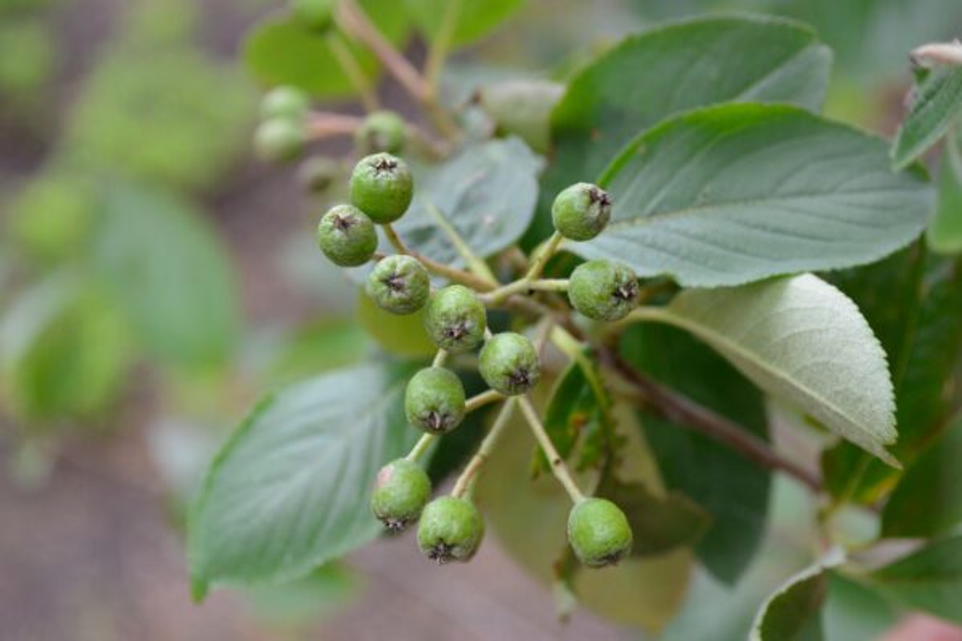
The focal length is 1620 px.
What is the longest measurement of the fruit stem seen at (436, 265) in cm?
1.4 centimeters.
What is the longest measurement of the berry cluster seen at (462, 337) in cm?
5.0 centimeters.
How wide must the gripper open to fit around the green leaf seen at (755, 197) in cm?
2.1 centimeters.
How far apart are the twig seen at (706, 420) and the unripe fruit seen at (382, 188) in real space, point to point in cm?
6.9 centimeters.
